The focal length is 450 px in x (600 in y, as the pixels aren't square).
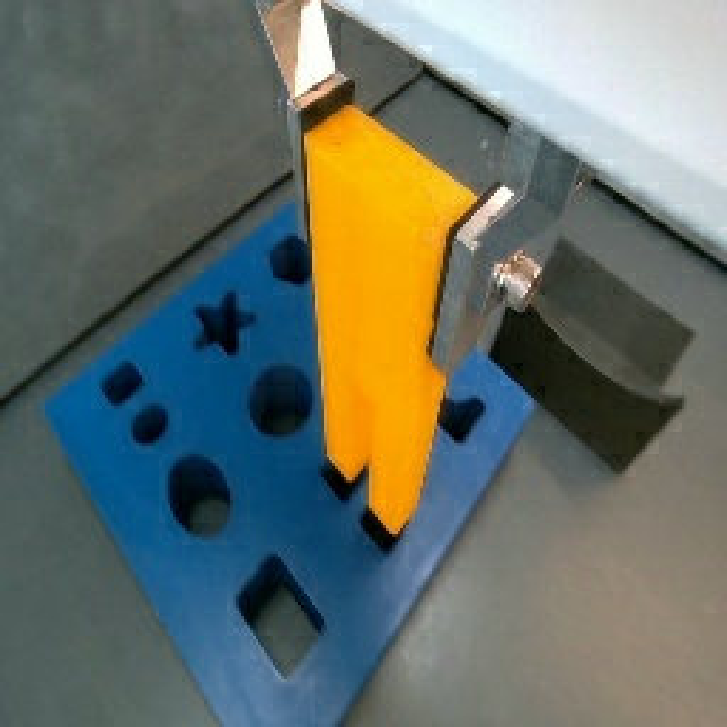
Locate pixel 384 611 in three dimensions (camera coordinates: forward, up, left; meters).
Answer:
(0.232, -0.096, -0.016)

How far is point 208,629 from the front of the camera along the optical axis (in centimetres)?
22.5

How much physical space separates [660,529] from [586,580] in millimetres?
67

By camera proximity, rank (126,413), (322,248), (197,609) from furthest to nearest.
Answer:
(126,413), (197,609), (322,248)

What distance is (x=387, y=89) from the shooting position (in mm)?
527

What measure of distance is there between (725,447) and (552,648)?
0.197m

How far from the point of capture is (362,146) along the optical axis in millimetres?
129

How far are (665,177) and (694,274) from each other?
0.458m

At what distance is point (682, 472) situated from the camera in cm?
32.9

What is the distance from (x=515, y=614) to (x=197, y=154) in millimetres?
381

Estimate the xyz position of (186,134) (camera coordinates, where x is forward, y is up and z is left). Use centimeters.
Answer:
(39.7, 15.6, 15.2)

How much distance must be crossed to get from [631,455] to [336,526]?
0.708 ft

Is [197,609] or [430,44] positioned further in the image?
[197,609]

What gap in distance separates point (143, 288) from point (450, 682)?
13.11 inches

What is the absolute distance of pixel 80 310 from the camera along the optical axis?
1.168 feet

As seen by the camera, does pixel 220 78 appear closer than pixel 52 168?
No

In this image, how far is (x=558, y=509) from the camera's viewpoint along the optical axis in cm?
31.4

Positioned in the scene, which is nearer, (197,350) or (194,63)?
(197,350)

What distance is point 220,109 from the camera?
41.4 centimetres

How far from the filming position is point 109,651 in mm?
263

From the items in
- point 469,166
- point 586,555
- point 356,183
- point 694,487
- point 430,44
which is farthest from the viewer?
point 469,166

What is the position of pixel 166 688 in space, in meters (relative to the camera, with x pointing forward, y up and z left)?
(0.256, -0.140, 0.110)

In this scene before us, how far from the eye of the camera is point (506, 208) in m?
0.104
